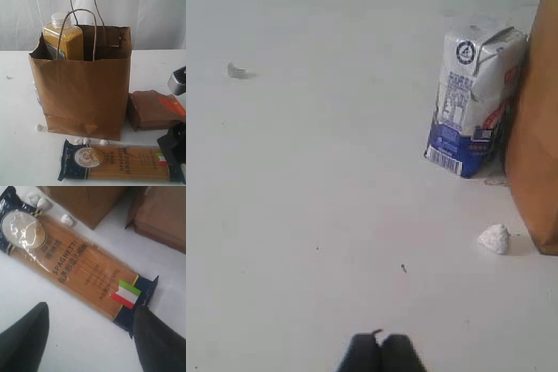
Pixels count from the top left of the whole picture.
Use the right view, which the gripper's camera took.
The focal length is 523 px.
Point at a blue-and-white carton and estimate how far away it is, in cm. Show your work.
Location: (477, 101)
Endpoints: (438, 89), (511, 105)
Apparent size = √((511 − 438)² + (105 − 89)²) = 75 px
True size ≈ 5.2 cm
Distance = focal length × true size ÷ apparent size = 523 × 5.2 ÷ 75 = 36.3 cm
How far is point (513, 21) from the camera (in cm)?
64.9
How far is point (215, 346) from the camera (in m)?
0.271
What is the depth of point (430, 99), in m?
0.489
